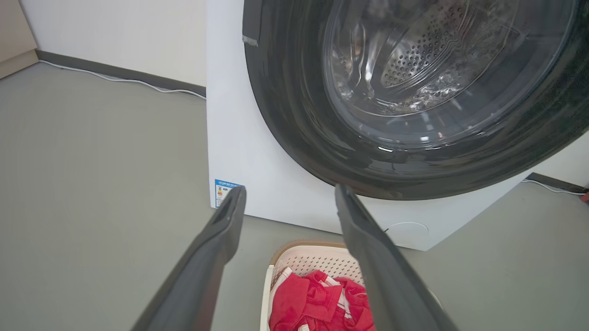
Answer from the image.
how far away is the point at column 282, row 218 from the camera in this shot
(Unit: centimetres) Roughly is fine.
About 60 centimetres from the camera.
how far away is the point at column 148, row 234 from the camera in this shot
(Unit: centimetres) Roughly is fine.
About 50 centimetres from the camera.
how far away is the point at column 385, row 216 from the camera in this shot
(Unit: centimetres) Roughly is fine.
About 54 centimetres from the camera.
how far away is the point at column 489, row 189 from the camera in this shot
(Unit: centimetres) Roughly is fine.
About 45 centimetres from the camera.
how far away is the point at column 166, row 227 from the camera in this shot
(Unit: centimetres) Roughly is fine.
About 52 centimetres from the camera.
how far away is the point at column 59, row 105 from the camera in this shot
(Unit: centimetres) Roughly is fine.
About 68 centimetres from the camera.
